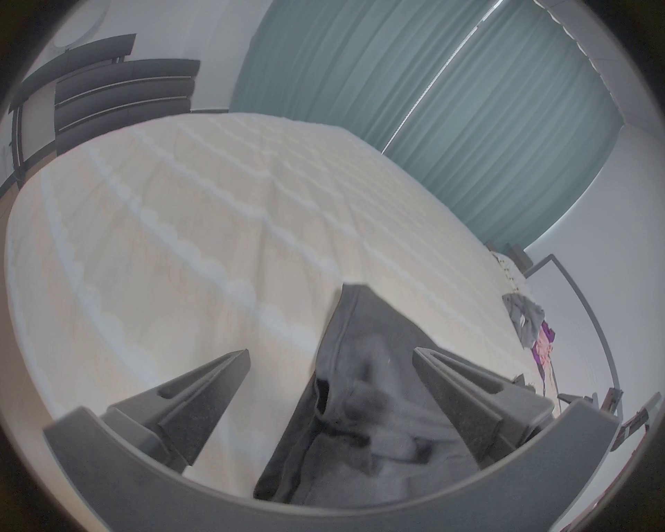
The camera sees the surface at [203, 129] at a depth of 23 centimeters.
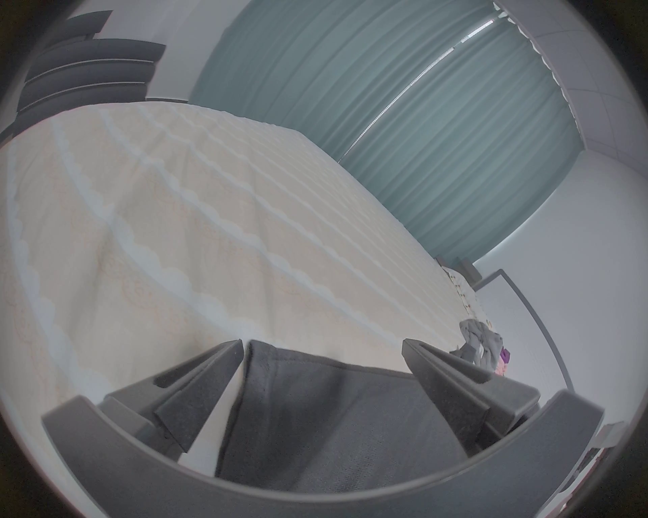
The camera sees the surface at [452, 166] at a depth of 109 centimeters.
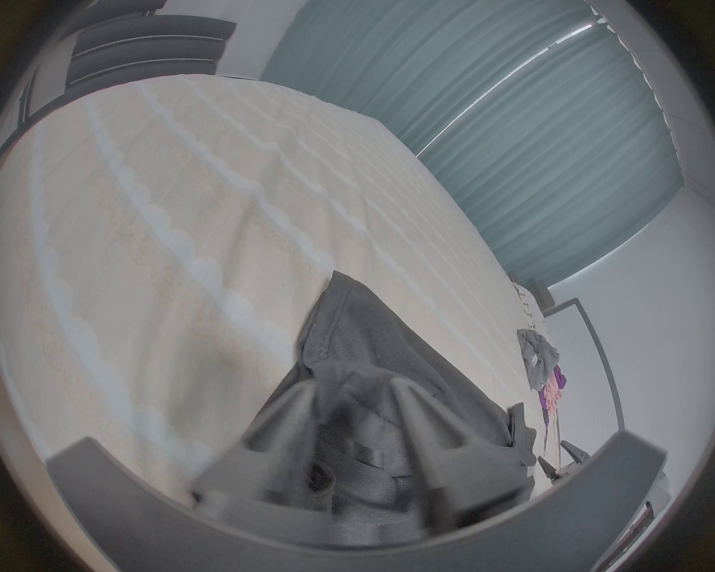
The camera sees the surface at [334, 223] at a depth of 19 centimeters.
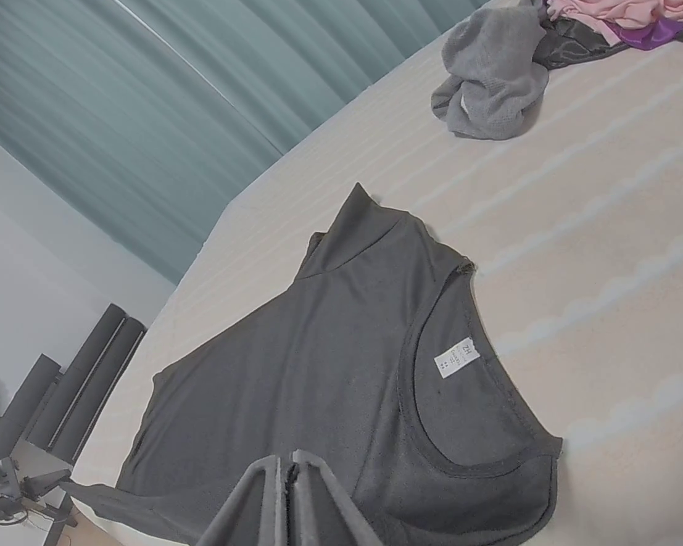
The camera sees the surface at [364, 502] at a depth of 18 centimeters.
